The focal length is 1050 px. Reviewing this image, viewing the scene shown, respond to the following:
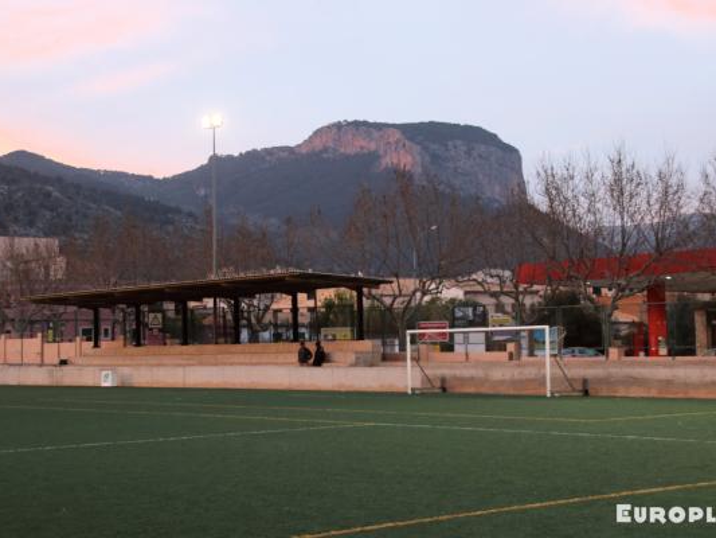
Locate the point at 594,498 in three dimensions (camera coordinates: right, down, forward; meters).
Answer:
(2.29, 2.22, 10.14)

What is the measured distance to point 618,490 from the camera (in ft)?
34.9

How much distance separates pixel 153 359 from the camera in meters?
49.1

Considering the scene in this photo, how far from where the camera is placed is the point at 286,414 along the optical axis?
2435cm

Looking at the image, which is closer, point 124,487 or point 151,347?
point 124,487

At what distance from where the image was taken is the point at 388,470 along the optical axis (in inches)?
510

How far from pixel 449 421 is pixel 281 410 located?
21.1 feet

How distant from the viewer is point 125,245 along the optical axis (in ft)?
254

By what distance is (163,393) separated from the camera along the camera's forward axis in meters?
37.9

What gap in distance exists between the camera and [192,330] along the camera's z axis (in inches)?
2013

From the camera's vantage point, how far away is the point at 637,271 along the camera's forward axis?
168 feet

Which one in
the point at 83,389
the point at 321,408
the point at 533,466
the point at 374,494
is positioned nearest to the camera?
the point at 374,494

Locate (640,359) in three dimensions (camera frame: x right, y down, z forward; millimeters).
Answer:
(8445, 2715, 31363)

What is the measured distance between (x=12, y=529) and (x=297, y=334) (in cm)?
3592

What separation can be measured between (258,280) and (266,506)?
3053 cm

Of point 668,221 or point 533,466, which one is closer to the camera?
point 533,466

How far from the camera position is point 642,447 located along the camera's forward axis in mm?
14840

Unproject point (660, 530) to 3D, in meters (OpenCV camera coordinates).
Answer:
(2.41, 2.08, 8.36)

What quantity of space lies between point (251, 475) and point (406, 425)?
752cm

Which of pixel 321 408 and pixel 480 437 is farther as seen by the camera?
pixel 321 408

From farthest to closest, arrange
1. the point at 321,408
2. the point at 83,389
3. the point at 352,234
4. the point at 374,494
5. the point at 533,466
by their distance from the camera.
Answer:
the point at 352,234
the point at 83,389
the point at 321,408
the point at 533,466
the point at 374,494

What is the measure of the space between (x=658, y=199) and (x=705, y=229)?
9.15 feet

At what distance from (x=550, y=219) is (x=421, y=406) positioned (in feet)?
87.5
